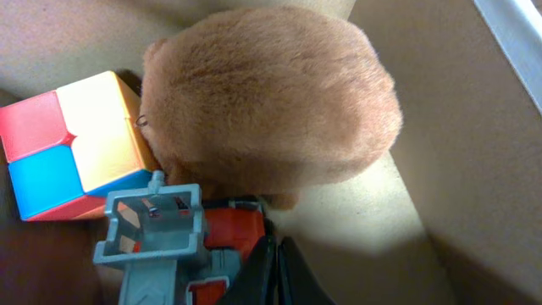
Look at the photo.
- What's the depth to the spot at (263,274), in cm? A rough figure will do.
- Roughly 7 cm.
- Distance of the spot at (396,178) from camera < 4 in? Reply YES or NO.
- NO
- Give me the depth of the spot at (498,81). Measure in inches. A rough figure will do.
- It's about 4 in away.
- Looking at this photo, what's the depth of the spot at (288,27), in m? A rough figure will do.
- I'd say 0.09 m.
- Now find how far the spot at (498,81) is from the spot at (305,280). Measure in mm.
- Approximately 89 mm.
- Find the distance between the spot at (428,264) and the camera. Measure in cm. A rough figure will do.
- Approximately 15 cm.
